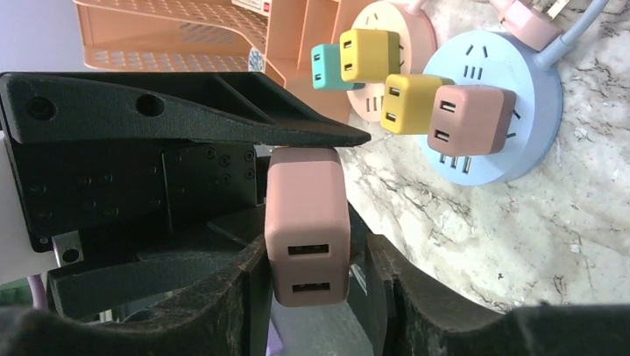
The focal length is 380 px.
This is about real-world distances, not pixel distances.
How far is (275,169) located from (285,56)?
33.7 cm

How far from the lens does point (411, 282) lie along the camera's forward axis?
0.291 feet

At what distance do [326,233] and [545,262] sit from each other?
213mm

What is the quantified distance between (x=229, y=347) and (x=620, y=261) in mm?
236

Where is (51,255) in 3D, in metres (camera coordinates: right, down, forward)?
(-0.109, 0.032, 0.162)

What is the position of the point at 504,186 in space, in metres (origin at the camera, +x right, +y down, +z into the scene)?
(0.141, 0.006, 0.274)

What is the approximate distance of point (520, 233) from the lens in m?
0.266

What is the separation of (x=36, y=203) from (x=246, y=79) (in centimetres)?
9.9

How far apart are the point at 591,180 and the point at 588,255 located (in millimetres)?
48

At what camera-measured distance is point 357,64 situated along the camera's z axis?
302mm

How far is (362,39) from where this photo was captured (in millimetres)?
302

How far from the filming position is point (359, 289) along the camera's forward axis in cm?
47.2

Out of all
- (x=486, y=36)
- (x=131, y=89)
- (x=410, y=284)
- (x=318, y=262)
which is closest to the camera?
(x=410, y=284)

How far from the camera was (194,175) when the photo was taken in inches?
7.33

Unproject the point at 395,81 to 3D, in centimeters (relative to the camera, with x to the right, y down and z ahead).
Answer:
(5.6, -6.6, 26.2)

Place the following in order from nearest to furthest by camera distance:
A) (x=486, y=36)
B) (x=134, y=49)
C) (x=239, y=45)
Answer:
1. (x=486, y=36)
2. (x=134, y=49)
3. (x=239, y=45)

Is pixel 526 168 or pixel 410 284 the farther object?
pixel 526 168

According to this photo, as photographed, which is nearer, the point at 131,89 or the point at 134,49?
the point at 131,89

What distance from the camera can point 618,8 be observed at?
199 millimetres

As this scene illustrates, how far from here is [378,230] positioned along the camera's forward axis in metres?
0.429

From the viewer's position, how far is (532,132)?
223mm

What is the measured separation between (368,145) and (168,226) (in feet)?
0.936

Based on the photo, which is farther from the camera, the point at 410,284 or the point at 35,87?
the point at 35,87
